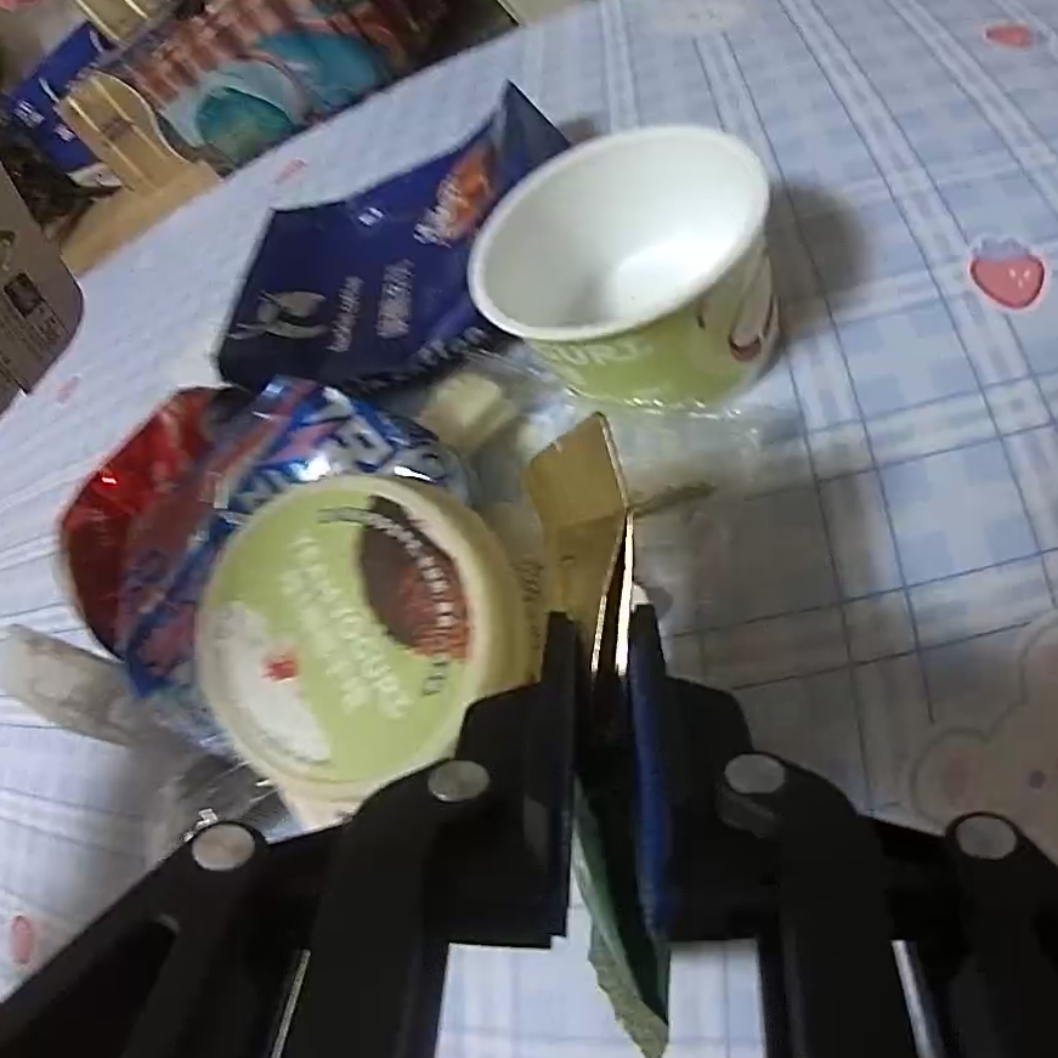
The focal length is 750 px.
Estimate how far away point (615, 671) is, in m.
0.11
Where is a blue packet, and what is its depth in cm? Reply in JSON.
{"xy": [366, 278], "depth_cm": 30.1}
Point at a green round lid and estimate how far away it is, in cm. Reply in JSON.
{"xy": [366, 633], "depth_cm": 16.7}
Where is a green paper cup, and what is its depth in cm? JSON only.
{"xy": [633, 278], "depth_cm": 24.4}
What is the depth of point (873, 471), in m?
0.19
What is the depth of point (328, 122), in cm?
49.0
